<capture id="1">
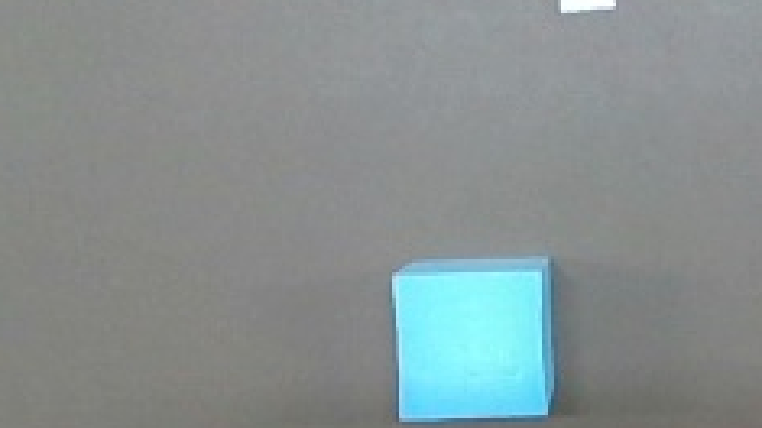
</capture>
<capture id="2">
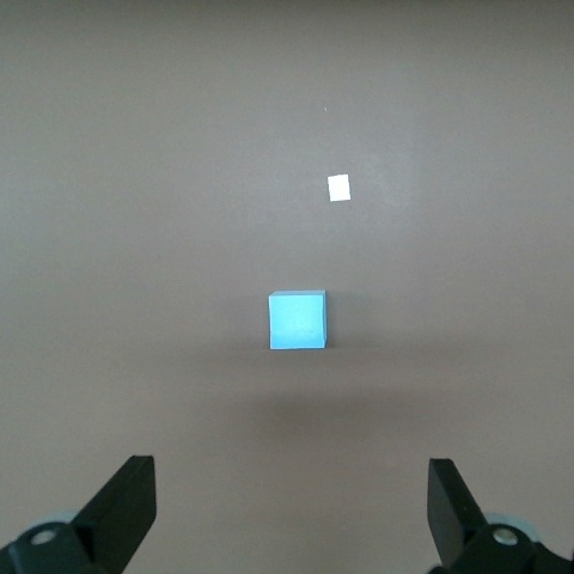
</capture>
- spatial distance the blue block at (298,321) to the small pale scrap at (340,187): 7 inches.
